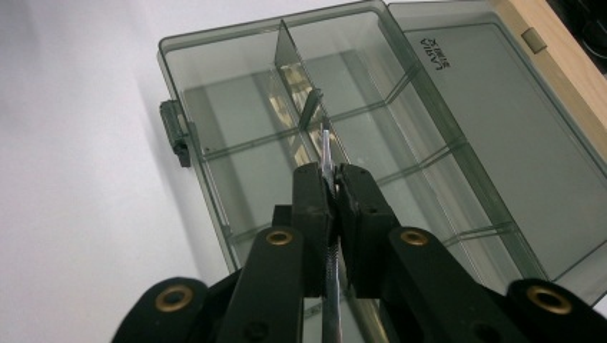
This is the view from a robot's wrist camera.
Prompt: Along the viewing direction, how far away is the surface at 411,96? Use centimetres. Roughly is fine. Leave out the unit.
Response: 19

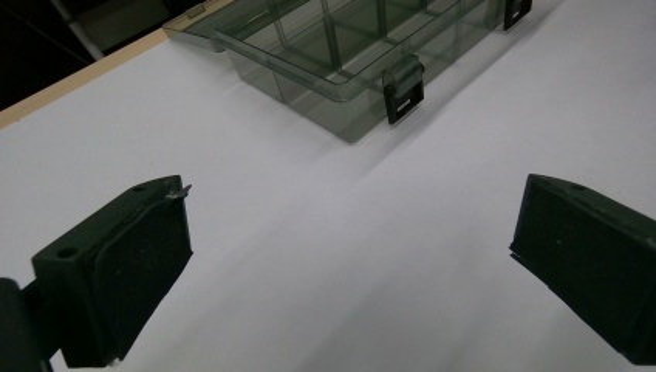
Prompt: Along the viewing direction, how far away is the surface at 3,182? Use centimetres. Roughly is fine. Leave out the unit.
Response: 24

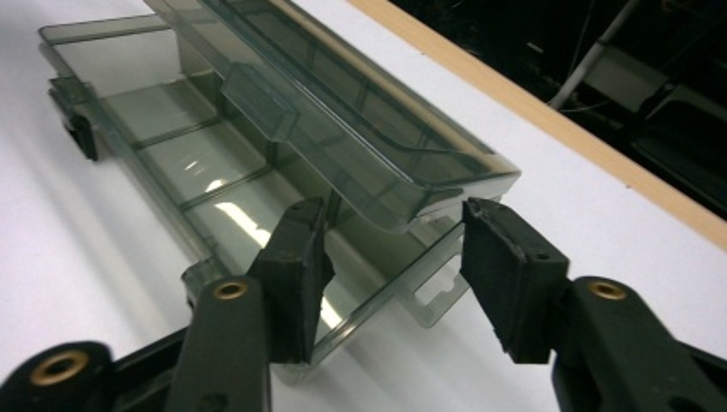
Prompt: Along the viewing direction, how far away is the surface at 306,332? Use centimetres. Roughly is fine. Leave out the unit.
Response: 8

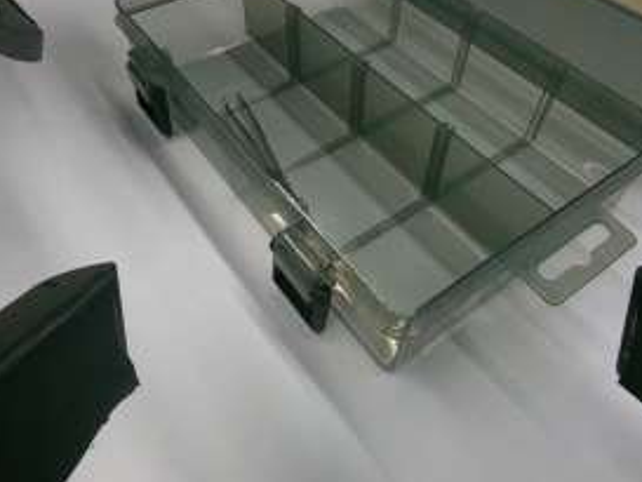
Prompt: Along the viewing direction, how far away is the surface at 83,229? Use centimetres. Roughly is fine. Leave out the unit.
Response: 20

